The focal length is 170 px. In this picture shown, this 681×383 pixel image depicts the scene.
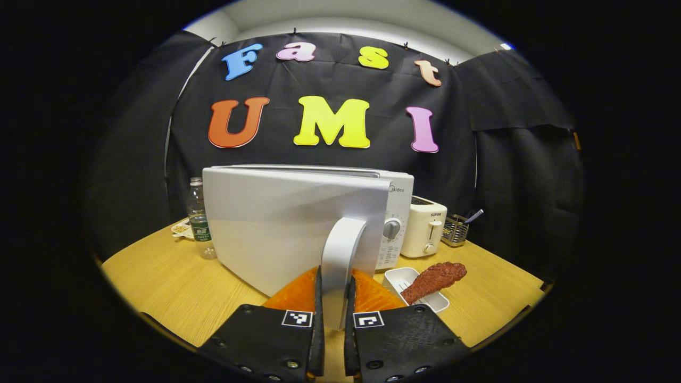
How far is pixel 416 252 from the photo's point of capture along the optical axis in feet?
1.239

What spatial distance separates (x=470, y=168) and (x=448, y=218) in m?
0.567

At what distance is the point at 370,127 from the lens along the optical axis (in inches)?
28.68

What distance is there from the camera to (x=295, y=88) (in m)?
0.659

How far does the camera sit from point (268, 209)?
0.489 feet

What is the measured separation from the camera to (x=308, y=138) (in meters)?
0.707

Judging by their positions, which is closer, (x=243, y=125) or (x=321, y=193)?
(x=321, y=193)

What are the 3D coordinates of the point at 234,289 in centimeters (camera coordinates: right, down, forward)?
(-19.2, 20.1, 22.6)

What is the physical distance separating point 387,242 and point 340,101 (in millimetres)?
732

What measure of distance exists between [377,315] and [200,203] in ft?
1.317

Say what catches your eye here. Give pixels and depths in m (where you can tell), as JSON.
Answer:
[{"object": "white microwave", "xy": [398, 187], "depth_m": 0.287}, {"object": "water bottle", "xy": [199, 218]}, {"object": "small white tray", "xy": [400, 277], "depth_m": 0.290}, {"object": "white toaster", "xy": [424, 226], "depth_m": 0.359}, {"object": "wire basket", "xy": [455, 230]}, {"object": "small dish", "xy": [181, 229]}]

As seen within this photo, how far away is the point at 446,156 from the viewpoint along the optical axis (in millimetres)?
740

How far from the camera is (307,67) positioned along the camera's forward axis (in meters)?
0.643

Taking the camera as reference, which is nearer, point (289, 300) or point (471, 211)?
point (289, 300)

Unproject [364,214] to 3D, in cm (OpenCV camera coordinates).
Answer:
(1.9, 1.7, 12.4)

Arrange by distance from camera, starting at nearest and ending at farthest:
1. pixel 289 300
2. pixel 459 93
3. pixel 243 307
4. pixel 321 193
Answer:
pixel 243 307 < pixel 289 300 < pixel 321 193 < pixel 459 93

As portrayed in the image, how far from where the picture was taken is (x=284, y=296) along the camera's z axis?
85mm

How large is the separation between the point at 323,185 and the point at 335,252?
56 millimetres
